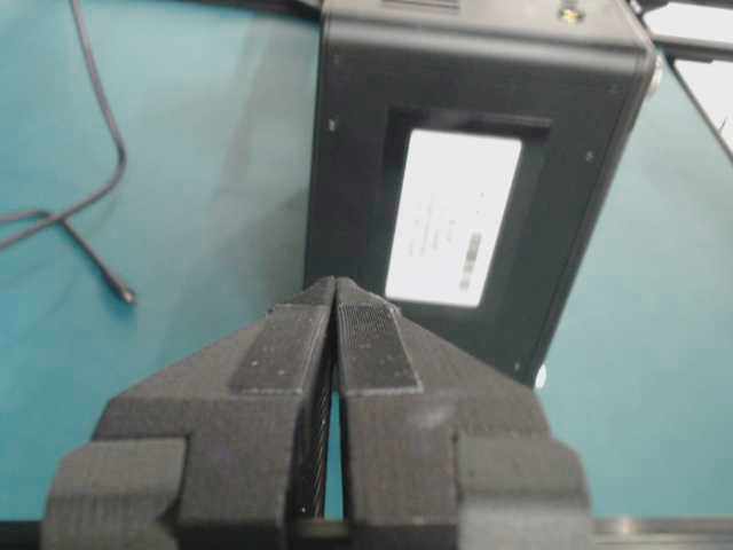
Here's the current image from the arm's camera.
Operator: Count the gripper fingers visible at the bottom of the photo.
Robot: There are two gripper fingers.
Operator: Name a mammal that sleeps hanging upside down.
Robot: Bats sleep hanging upside down.
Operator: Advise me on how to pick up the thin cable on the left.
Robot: Grip it gently near its plug end and lift slowly, without yanking or sharply bending it.
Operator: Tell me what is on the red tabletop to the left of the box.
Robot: The tabletop is blue-green; a thin dark cable is there.
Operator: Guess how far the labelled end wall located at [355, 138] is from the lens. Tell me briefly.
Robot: 10.9 in or so.
